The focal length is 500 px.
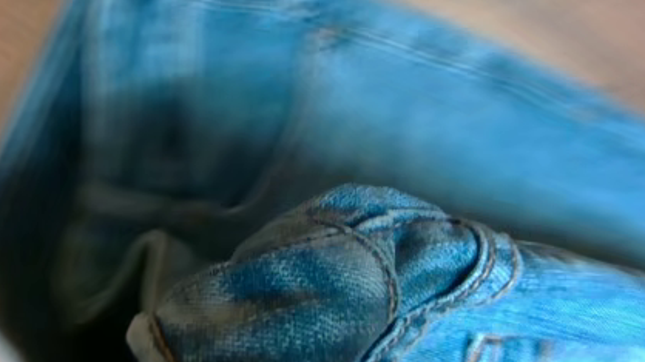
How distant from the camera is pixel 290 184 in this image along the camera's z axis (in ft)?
0.796

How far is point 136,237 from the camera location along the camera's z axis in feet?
0.759

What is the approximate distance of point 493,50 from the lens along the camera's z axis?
249 mm

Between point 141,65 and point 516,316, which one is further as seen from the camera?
point 516,316

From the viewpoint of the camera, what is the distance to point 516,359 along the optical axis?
0.279 metres

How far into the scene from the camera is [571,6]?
0.251m

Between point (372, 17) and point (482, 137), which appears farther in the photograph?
point (482, 137)

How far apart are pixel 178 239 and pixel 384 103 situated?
11.8cm

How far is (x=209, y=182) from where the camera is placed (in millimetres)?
236

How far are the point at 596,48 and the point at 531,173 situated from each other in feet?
0.225

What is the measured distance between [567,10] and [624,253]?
0.133 metres

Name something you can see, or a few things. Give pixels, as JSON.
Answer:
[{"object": "waistband", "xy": [286, 288]}]

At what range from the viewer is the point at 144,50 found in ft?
0.718

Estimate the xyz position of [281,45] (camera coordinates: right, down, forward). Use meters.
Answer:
(-0.019, -0.063, 0.230)

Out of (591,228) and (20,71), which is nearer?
(20,71)

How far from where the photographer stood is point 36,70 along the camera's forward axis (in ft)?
0.698

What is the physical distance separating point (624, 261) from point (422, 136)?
13.3 cm

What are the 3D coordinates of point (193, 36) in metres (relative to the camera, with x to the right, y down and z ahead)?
(-0.059, -0.066, 0.222)
